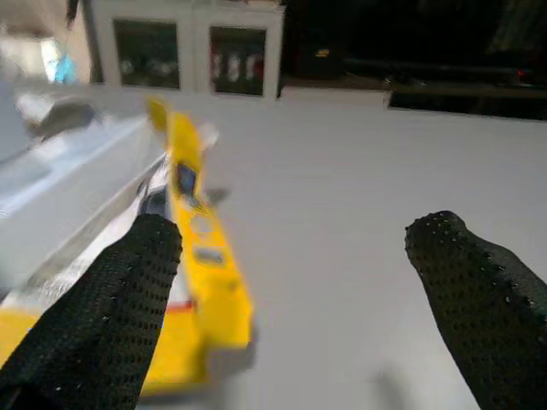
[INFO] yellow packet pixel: x=192, y=248
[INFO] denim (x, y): no denim visible
